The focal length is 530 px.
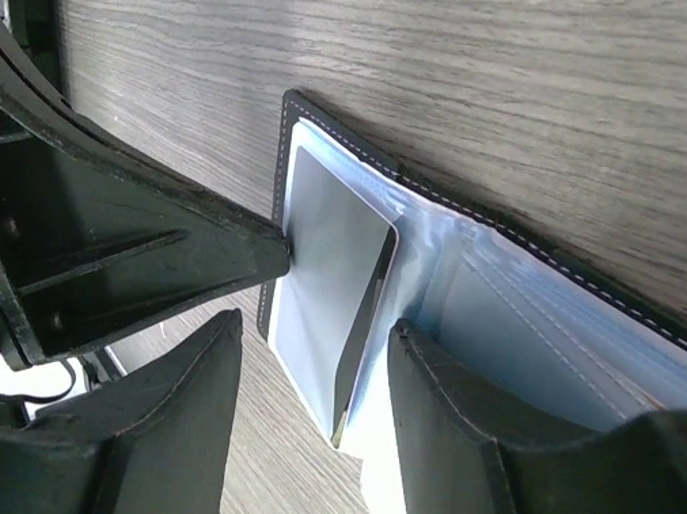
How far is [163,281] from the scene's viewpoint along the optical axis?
16.2cm

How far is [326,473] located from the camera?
212mm

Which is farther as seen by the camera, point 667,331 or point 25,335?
point 25,335

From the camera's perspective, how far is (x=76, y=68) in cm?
34.9

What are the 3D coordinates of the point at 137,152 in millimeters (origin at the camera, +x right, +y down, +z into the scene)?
(-64, -32, 163)

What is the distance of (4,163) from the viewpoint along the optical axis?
0.13 metres

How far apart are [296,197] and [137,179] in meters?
0.05

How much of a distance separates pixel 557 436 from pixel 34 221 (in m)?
0.14

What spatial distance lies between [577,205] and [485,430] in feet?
0.19

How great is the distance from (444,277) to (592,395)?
0.04m

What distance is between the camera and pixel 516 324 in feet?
0.38

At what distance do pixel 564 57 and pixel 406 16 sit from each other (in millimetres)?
43

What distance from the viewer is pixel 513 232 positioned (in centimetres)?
11.8

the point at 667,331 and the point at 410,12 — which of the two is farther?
the point at 410,12

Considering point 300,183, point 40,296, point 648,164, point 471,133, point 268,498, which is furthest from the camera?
point 268,498

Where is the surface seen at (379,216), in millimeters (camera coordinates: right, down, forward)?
(9, -10, 138)

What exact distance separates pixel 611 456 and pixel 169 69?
0.24 metres

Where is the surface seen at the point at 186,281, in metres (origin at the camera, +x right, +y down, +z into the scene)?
(-0.049, 0.008, 0.164)

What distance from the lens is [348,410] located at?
0.17 metres

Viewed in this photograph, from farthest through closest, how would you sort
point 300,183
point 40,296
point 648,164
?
1. point 300,183
2. point 40,296
3. point 648,164

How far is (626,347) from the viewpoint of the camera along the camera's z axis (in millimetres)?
101

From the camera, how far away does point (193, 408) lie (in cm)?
9.1
